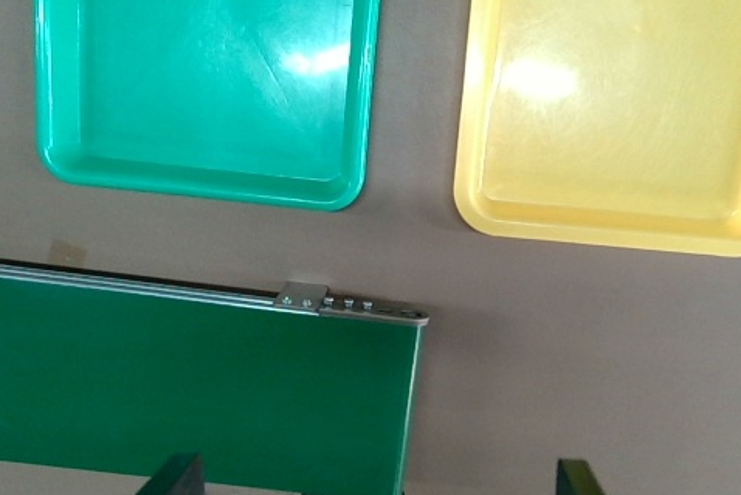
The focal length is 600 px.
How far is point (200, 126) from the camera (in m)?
0.479
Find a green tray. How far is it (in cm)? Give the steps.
Position in the image: (210, 10)
Opposite edges: (36, 44), (374, 44)
Size in pixels = 374 - 36 = 338 px
True size ~ 25.4 cm
Depth = focal length * true size / size in pixels = 600 * 25.4 / 338 = 45.1 cm
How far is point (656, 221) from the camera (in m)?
0.493
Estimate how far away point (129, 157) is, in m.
0.483
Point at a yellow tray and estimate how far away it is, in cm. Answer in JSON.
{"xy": [650, 14], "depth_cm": 46.3}
